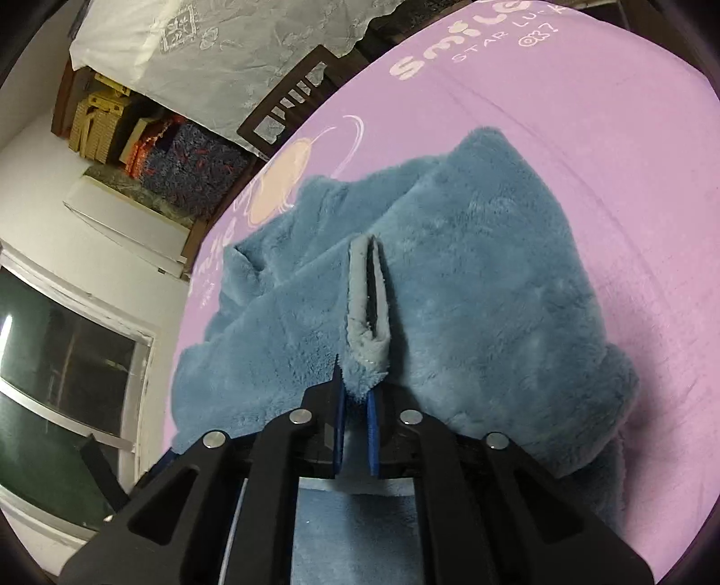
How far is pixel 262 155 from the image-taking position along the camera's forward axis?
1060mm

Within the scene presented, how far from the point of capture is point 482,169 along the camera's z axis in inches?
4.22

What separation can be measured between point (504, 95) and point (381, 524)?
27.7 cm

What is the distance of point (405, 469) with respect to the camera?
0.07 meters

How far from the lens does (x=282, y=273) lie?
0.22 meters

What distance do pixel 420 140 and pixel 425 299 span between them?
15.4cm

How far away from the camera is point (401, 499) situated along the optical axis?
87 millimetres

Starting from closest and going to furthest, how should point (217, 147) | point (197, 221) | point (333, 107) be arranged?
point (333, 107), point (217, 147), point (197, 221)

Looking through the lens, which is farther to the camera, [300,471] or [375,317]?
[375,317]

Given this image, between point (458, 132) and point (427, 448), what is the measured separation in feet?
0.65

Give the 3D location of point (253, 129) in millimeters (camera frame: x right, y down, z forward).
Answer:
(-296, -473, 653)

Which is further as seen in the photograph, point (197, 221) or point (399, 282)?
point (197, 221)

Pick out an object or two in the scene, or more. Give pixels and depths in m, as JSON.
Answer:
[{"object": "blue fleece garment", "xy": [471, 288], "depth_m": 0.100}]

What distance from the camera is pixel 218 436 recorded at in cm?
7.0

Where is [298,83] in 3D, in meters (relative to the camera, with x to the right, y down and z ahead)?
(-0.169, -0.612, 0.620)

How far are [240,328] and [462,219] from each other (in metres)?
0.17

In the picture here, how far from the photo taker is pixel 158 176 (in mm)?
1084

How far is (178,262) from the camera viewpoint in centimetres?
121.7
